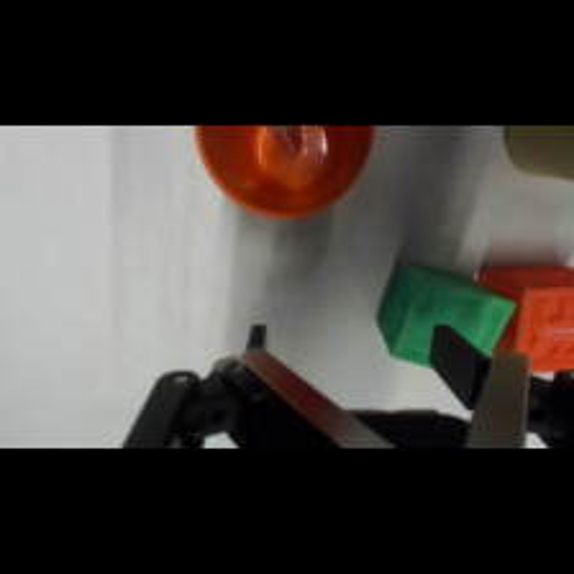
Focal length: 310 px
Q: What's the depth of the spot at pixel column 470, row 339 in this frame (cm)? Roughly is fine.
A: 19 cm
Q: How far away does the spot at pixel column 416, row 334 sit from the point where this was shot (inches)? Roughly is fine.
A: 7 in
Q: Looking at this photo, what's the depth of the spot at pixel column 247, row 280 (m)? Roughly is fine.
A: 0.24 m
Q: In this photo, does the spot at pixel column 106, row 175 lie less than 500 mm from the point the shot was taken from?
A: yes
